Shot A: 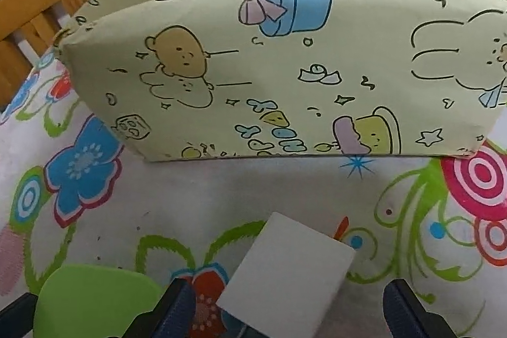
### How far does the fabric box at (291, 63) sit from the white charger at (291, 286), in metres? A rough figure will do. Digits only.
0.08

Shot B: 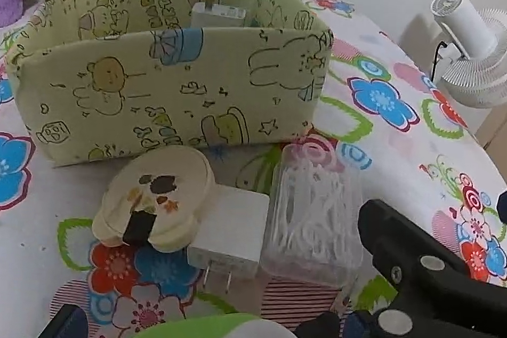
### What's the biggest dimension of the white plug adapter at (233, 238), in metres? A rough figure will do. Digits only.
0.05

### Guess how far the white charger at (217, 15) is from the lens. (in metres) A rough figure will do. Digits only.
0.24

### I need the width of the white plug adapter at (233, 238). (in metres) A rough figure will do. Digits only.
0.04

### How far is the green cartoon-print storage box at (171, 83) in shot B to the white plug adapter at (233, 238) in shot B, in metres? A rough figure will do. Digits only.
0.09

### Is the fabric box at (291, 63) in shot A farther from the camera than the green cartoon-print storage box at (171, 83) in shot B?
no

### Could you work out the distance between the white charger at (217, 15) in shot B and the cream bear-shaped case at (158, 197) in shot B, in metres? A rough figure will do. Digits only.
0.17

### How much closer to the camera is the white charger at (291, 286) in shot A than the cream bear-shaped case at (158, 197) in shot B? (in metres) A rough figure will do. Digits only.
0.08

